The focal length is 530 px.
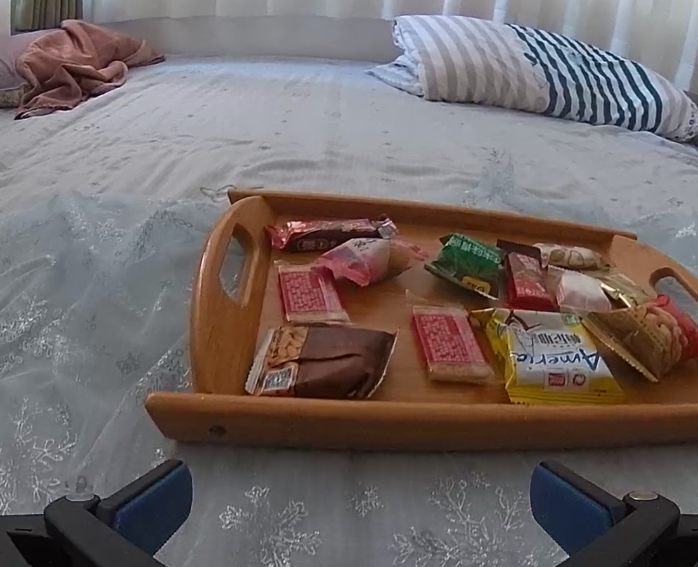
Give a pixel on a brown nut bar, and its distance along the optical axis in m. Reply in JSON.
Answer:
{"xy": [323, 362], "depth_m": 0.253}

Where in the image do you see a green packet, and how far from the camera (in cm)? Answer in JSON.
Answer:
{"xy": [467, 261], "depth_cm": 35.1}

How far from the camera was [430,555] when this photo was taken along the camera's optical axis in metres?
0.185

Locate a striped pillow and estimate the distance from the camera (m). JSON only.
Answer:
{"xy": [545, 71], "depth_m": 1.163}

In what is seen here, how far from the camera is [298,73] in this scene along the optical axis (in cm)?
125.4

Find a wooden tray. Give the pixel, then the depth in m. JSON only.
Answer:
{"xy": [439, 424], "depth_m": 0.223}

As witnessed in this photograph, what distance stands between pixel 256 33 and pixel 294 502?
63.21 inches

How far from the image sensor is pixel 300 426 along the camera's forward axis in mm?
220

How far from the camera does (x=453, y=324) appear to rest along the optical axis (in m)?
0.305

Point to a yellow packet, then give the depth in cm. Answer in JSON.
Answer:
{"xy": [555, 359], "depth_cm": 26.9}

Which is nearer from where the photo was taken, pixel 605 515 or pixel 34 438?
pixel 605 515

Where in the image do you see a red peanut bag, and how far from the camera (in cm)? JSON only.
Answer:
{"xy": [654, 334], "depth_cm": 27.6}

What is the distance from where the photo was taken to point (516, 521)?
20.1cm

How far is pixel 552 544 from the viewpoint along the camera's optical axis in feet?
0.623

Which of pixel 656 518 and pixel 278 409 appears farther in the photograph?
pixel 278 409

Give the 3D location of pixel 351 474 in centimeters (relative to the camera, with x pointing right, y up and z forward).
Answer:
(0.1, -8.3, 22.0)

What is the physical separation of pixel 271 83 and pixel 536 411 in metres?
1.040

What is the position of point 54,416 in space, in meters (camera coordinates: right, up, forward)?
(-0.146, -0.062, 0.223)

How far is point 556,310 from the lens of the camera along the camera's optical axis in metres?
0.325

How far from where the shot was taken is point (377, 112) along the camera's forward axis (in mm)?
910

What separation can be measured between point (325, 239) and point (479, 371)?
160mm

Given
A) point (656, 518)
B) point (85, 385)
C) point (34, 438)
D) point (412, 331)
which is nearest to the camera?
point (656, 518)

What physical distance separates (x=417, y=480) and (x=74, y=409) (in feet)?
0.552
